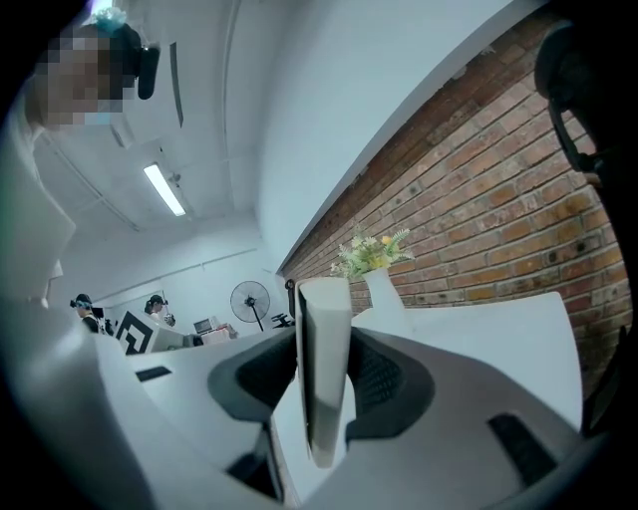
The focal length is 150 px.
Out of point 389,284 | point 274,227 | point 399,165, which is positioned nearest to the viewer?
point 389,284

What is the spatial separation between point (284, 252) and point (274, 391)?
201.5 centimetres

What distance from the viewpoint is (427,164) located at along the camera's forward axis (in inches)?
18.23

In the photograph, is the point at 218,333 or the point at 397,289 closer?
the point at 397,289

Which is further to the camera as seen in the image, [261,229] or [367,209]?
[261,229]

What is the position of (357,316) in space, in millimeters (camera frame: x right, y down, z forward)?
(200, 335, 775)

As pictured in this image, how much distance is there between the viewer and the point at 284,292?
3.095 m

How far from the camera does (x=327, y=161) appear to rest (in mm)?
760

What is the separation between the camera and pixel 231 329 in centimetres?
256.8

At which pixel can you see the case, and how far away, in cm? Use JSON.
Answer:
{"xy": [323, 349], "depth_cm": 8.2}

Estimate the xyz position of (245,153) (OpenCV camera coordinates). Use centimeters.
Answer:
(-118.6, -160.2, 198.4)

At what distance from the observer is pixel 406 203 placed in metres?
0.599

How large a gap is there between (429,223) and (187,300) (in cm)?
394.1

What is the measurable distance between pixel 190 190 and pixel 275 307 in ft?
9.424

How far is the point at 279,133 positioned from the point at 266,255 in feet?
8.685

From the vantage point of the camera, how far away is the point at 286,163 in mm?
1203

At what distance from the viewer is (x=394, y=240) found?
1.336ft

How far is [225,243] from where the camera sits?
10.257 ft
